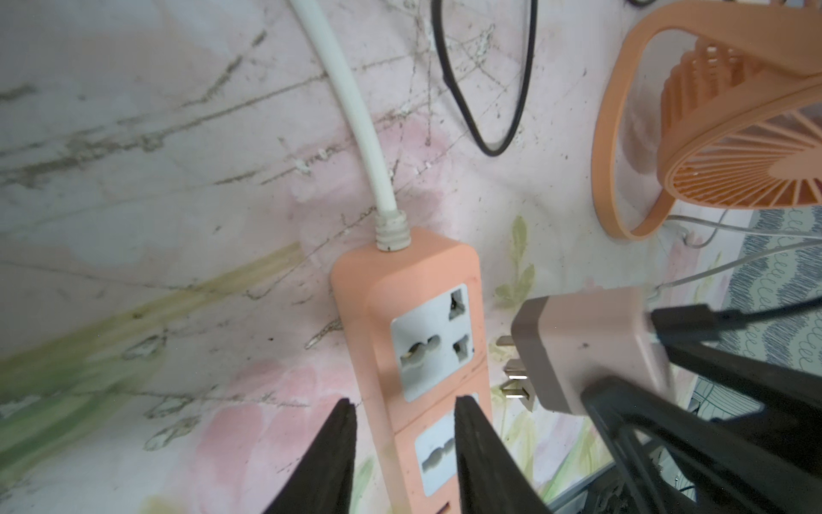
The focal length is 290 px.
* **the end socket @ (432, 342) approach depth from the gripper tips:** 0.8 in.
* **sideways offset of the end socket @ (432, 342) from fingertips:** Right by 0.4 in.
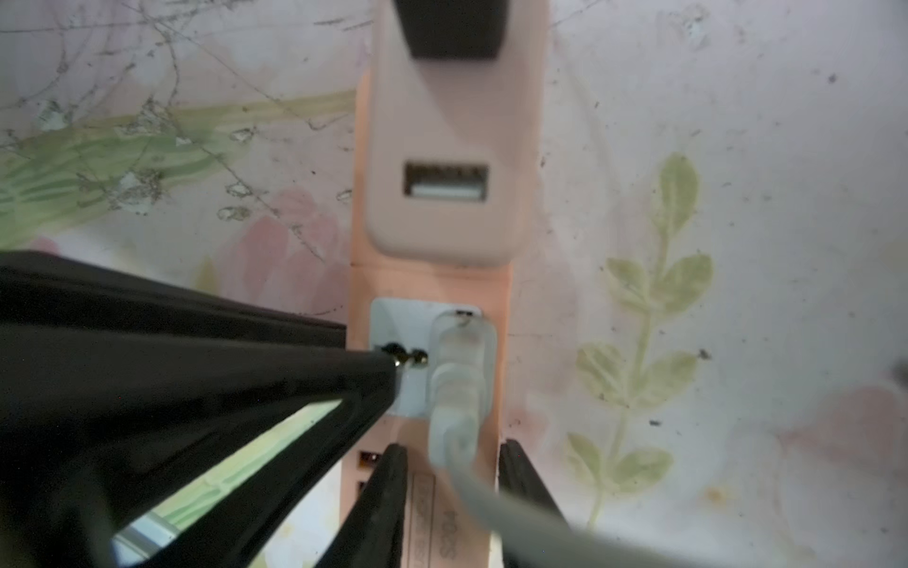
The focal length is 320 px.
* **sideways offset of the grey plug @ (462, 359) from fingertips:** Right by 0.1 in.
